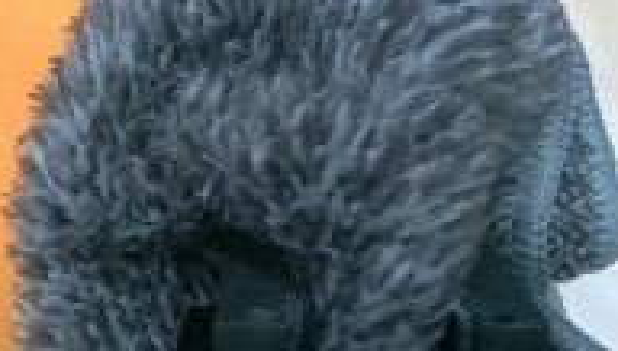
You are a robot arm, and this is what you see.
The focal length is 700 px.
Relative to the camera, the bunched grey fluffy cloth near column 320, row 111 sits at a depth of 78 mm.
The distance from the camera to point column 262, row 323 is 74 mm.
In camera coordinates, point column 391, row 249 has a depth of 78 mm.
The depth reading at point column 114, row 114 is 84 mm.
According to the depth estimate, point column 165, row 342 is 89 mm from the camera.
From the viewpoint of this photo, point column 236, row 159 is 80 mm away.
